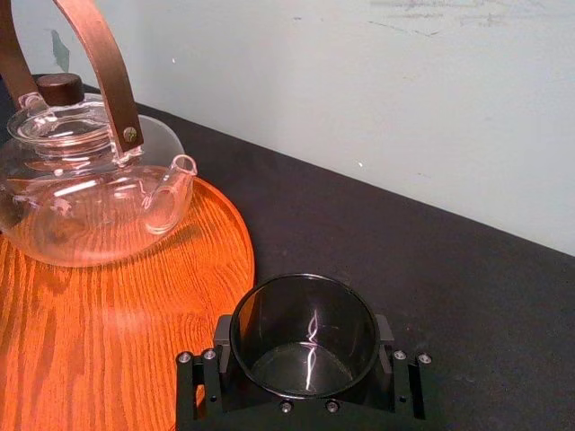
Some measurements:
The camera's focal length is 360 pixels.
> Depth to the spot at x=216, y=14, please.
The spot at x=216, y=14 sits about 40.3cm away.
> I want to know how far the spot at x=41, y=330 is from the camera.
Roughly 22.5cm from the viewpoint.
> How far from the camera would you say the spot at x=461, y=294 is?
25.6cm from the camera.
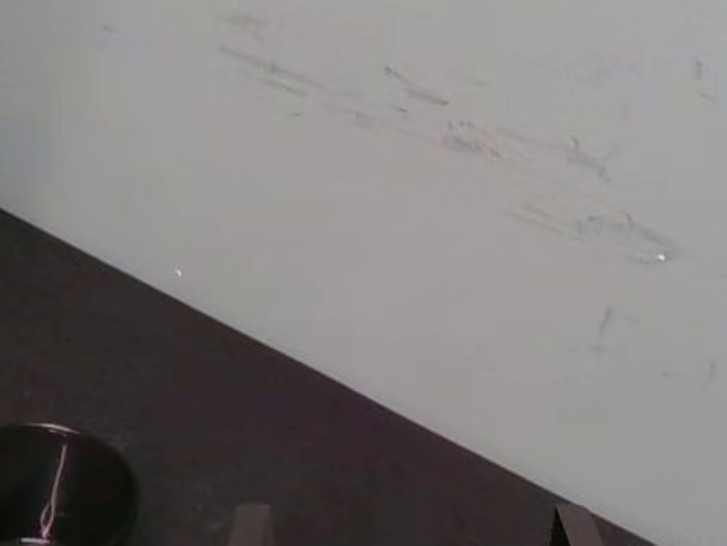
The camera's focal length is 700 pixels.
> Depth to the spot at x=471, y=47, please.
The spot at x=471, y=47 sits about 37.7cm away.
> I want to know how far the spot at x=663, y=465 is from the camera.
Roughly 40.4cm from the viewpoint.
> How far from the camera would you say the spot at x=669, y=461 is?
40.3cm from the camera.
